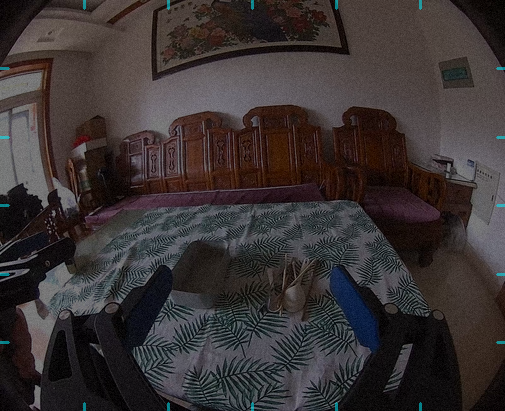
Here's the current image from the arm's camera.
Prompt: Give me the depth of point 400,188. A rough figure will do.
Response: About 1.2 meters.

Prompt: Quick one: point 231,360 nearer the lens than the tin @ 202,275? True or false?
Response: True.

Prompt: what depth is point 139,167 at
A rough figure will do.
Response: The depth is 1.7 meters.

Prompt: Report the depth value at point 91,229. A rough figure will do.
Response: Close to 1.3 meters.

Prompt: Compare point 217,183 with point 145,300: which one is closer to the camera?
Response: Point 145,300 is closer.

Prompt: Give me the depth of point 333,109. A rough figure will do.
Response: Depth: 1.3 meters.

